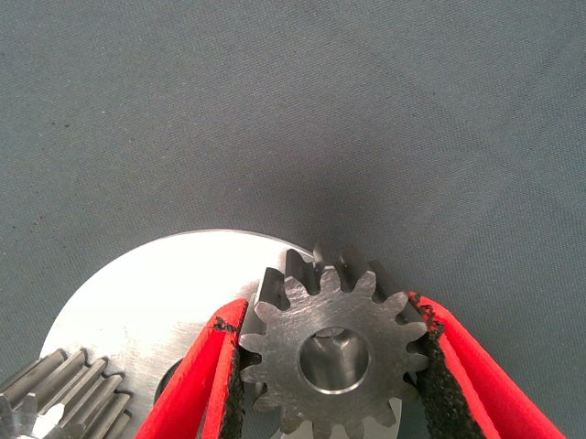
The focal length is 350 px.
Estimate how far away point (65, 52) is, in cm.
11.4
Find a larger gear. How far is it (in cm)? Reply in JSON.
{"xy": [341, 365], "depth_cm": 8.0}
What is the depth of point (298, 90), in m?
0.12
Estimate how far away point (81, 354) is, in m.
0.12
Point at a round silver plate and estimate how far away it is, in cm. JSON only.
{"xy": [139, 313], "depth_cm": 12.1}
